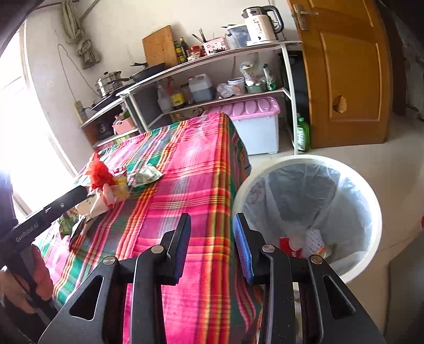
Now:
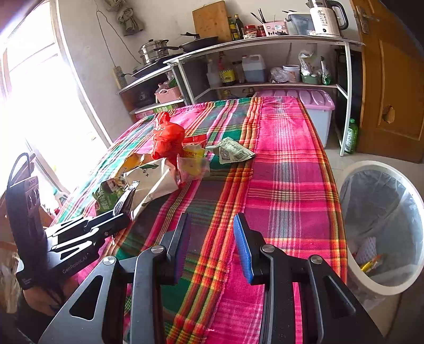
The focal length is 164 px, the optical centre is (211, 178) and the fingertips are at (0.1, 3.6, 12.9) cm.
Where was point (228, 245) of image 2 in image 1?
[130, 246]
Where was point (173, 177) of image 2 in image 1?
[103, 201]
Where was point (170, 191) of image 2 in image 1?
[103, 211]
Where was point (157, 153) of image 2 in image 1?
[94, 184]
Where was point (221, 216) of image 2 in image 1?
[130, 226]
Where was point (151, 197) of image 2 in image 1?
[90, 216]
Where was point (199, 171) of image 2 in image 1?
[124, 195]
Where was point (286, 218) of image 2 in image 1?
[171, 222]
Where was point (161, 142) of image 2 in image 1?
[92, 176]
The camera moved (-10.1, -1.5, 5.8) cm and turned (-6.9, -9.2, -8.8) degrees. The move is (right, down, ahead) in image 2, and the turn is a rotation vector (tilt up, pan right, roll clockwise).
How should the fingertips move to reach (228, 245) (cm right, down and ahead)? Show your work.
Match in image 1: (130, 246)
Lens distortion: too large to triangulate
Estimated depth ≈ 15.0 cm
Right of the camera ≈ 1.7 cm
Down from the camera ≈ 6.6 cm
Offset = (right, down, depth) − fingertips = (1.7, 6.6, 15.0) − (0.1, 3.6, 12.9) = (1.6, 3.0, 2.1) cm
Is that point where the fingertips would close? no
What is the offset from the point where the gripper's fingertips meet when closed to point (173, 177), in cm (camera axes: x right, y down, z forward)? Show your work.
Match in image 1: (103, 201)
Lens distortion: too large to triangulate
Estimated depth ≈ 21.1 cm
Right of the camera = (x − centre x) × depth ÷ focal length = (173 − 211) × 21.1 ÷ 164 = -4.9 cm
Down from the camera = (y − centre y) × depth ÷ focal length = (177 − 178) × 21.1 ÷ 164 = -0.1 cm
Offset = (right, down, depth) − fingertips = (-4.9, -0.1, 21.1) − (0.1, 3.6, 12.9) = (-5.0, -3.7, 8.2) cm
Is that point where the fingertips would close? no
